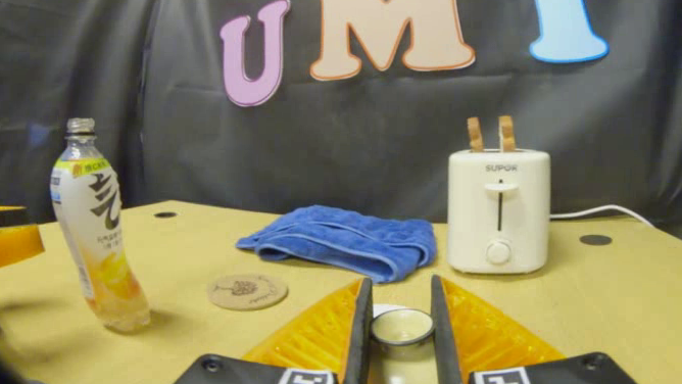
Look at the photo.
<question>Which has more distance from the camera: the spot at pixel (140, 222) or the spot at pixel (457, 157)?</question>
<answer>spot at pixel (140, 222)</answer>
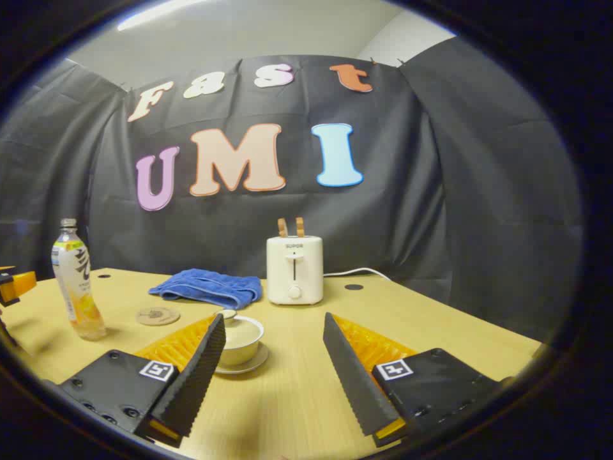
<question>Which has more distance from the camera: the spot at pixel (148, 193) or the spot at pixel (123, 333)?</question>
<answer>spot at pixel (148, 193)</answer>
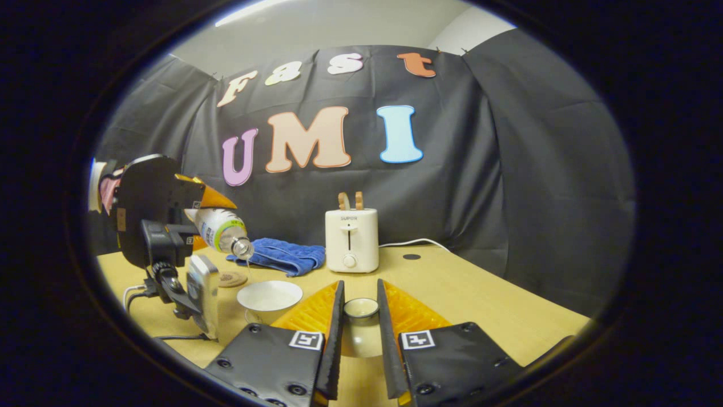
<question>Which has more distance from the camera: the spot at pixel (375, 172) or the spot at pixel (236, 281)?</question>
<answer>spot at pixel (375, 172)</answer>
